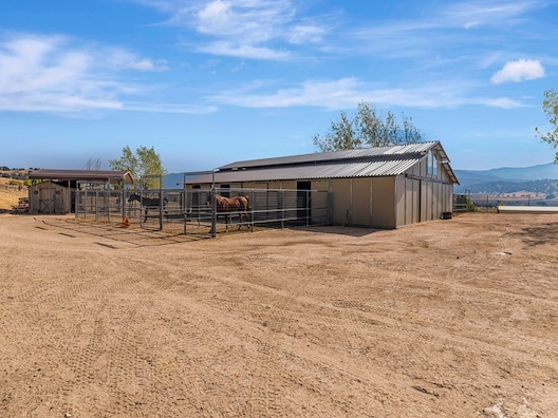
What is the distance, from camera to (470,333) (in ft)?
16.1

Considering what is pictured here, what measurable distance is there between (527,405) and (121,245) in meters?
12.7

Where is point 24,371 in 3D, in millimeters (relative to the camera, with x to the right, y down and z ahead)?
(-2617, 1676, 4098)

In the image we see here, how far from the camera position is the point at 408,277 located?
8.21 m

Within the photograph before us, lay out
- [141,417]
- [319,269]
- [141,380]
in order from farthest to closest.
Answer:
[319,269], [141,380], [141,417]

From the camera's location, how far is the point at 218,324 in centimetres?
541

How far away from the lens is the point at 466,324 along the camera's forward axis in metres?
5.22

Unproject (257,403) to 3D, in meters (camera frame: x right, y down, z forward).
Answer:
(-0.18, 1.71, 3.34)

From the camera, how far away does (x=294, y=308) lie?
6.07 metres

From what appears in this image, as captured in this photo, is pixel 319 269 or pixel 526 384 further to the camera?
pixel 319 269

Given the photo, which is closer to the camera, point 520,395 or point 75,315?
point 520,395

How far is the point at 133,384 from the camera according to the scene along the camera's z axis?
3735mm

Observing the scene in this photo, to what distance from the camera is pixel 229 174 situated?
108 feet

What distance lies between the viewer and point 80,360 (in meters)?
4.30

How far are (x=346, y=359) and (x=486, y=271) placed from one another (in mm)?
6091

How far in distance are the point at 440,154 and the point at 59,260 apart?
2324 centimetres

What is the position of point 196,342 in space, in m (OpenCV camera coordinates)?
(-1.02, 1.65, 4.76)

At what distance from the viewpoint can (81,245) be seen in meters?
13.4

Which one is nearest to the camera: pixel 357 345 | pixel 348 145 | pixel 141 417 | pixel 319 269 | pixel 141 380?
pixel 141 417

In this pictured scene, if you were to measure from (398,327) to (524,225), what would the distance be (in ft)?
63.6

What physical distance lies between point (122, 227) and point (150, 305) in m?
14.9

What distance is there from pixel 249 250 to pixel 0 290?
6.41 metres

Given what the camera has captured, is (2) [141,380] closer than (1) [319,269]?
Yes
